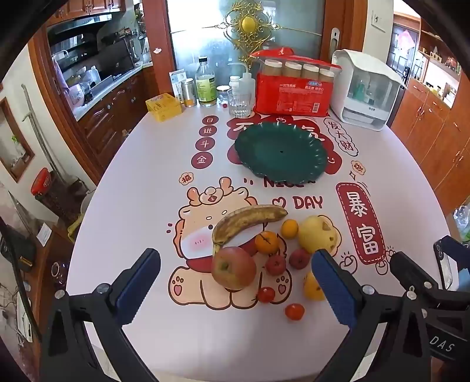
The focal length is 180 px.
[request] Is the dark green scalloped plate located at (279, 151) farther from the camera than the red apple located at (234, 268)? Answer farther if so, closer if not.
[reply] Farther.
[request] Looking at the picture, is the dark green scalloped plate located at (279, 151) down or up from the red apple? Just say which.
[reply] Up.
[request] Is the 100 millimetres opening of the gripper wide enough for the red apple?
[reply] Yes.
